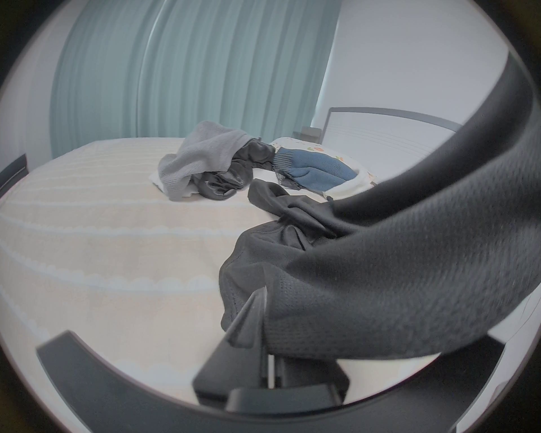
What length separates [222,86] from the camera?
0.97 m

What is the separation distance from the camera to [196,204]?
0.23 m

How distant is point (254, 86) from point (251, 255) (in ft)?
4.91

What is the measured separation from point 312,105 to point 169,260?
175.0 centimetres

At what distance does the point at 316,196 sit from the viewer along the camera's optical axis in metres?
0.37

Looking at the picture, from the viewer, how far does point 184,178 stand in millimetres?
204

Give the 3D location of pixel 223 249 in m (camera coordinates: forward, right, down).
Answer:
(0.164, -0.053, 0.039)

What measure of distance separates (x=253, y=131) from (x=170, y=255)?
4.713 ft

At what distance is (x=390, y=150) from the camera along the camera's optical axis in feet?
1.89

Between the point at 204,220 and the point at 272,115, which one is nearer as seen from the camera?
the point at 204,220

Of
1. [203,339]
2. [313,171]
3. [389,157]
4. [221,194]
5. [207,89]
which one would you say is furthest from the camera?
[207,89]

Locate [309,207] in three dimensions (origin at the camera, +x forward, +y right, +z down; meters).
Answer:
(0.180, 0.050, -0.011)

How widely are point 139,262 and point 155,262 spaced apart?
2.0cm

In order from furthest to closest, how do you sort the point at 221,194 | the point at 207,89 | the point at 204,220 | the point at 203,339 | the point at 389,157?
1. the point at 207,89
2. the point at 389,157
3. the point at 221,194
4. the point at 204,220
5. the point at 203,339

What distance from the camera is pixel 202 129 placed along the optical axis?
254 mm

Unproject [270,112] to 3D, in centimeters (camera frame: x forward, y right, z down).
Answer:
(123.2, 0.8, -99.8)

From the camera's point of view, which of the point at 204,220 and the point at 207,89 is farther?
the point at 207,89

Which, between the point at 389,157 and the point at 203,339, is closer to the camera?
the point at 203,339

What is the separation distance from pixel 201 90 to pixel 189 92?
4.38 inches

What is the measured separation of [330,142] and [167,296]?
1.29m

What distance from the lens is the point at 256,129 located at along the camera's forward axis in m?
1.28

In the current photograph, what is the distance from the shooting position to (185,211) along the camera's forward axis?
0.21m

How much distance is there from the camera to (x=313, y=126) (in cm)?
132.2
